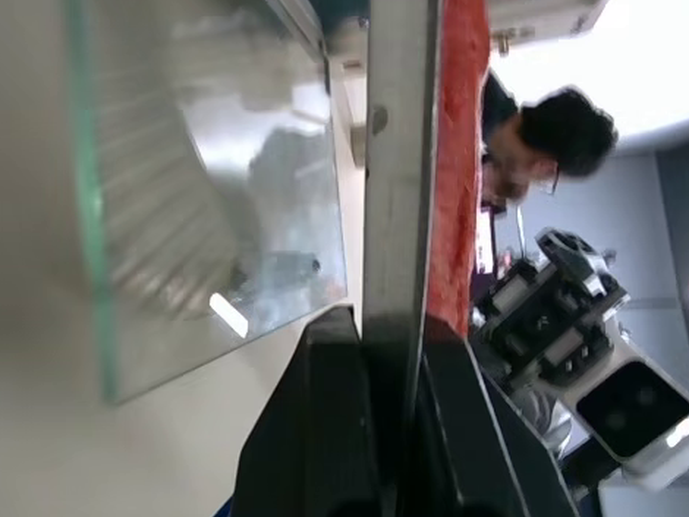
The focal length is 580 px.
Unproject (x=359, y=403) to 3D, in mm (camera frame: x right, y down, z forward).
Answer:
(2, 16, 64)

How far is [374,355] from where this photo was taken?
70 millimetres

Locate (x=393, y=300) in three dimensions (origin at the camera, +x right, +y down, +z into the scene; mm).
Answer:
(6, 5, 68)

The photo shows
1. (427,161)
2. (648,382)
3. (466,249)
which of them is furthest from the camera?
(648,382)

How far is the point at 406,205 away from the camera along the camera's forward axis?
0.066 metres

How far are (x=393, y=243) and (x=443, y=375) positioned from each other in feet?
0.057

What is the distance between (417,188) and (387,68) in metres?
0.014

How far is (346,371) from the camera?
0.225ft

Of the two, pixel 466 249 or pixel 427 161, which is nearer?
pixel 427 161

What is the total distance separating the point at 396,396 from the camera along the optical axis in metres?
0.069

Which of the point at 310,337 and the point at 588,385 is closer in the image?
the point at 310,337

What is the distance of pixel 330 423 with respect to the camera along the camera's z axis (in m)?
0.061

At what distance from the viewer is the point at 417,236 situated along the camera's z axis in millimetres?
66

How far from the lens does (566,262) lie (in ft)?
0.942

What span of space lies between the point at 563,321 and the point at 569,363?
0.020 metres

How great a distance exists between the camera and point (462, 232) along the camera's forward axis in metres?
0.123
